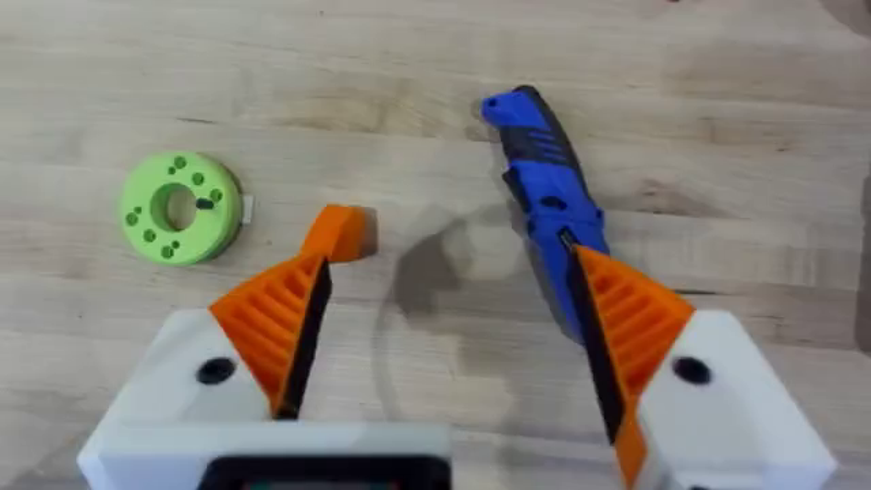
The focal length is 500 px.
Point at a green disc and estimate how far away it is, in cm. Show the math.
Position in the image: (170, 172)
Opposite edges: (120, 208), (241, 208)
Size in pixels = 241 - 120 = 121 px
Real size: about 9.2 cm
Distance from the camera = focal length * real size / size in pixels = 500 * 9.2 / 121 = 38.0 cm
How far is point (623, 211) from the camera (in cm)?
38.5
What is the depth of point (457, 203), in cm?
39.0
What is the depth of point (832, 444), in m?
0.37
